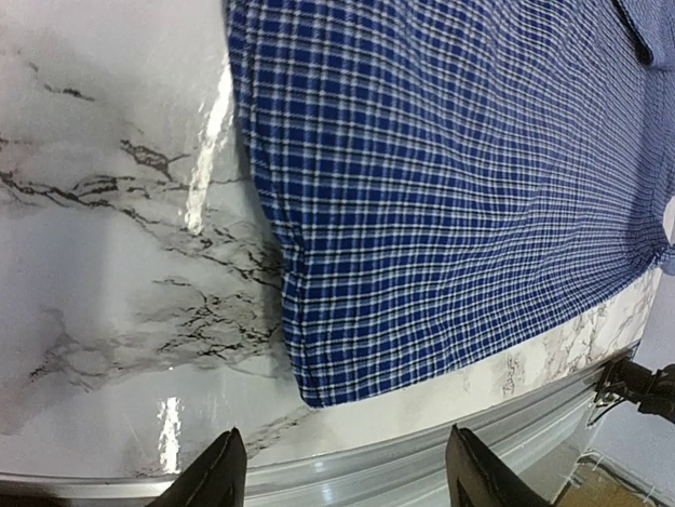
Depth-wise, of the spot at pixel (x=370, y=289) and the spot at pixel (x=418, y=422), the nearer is the spot at pixel (x=370, y=289).
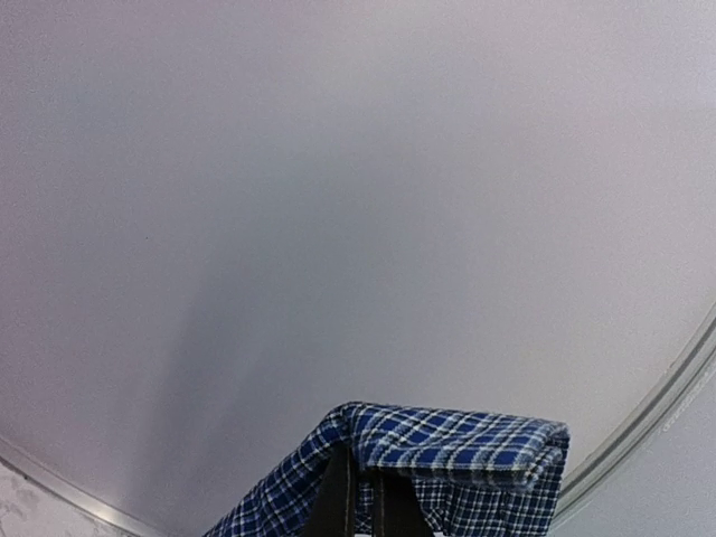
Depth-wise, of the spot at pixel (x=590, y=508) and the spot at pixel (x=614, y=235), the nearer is the spot at pixel (x=614, y=235).
